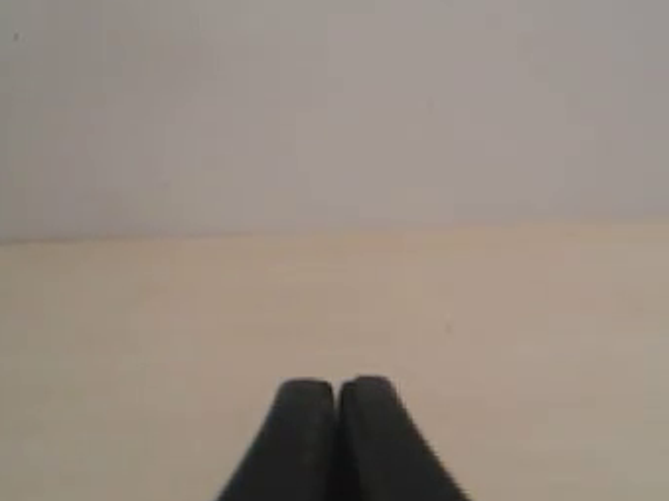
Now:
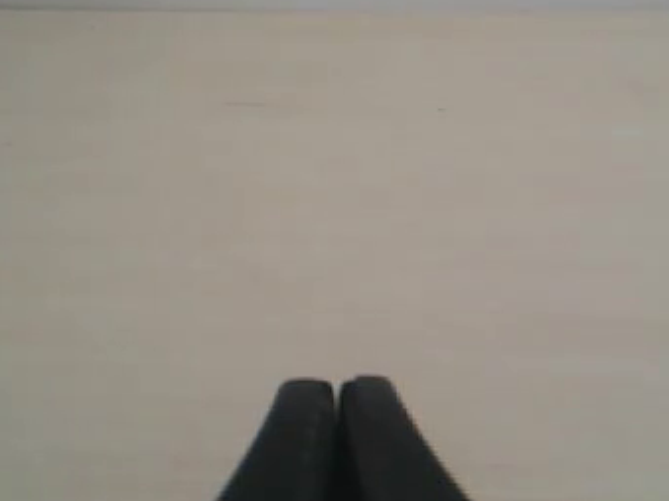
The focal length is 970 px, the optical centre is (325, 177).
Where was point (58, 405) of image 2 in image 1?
out of view
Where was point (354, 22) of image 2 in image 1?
[362, 235]
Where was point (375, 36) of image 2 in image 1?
[383, 249]
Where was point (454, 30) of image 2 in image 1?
[456, 240]
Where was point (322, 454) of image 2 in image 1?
on the gripper
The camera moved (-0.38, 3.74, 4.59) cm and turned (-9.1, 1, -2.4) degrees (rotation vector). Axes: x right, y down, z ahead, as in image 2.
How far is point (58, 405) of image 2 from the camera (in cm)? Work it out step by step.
Match in image 1: out of view, so can't triangulate
Depth by eye ≈ 36.7 cm
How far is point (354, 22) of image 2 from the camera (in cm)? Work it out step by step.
Match in image 1: (362, 235)
Lens distortion: small
Without the rotation = (362, 235) rotated by (9.1, -1, 2.4) degrees = (346, 82)
Shift in y = 82 - 22 = 60 px
Pixels from centre = 82 - 177 = -95 px
Depth = (focal length × move down - pixels from centre × move ahead) / shift = (970 × 3.74 - (-95) × 4.59) / 60 = (3627.8 - (-436.05)) / 60 = 4063.85 / 60 = 67.7 cm
